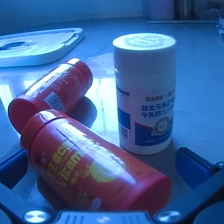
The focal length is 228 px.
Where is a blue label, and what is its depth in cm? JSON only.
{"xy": [145, 95], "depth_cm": 17.0}
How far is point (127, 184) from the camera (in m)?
0.099
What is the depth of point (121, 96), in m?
0.184
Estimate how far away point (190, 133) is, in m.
0.213
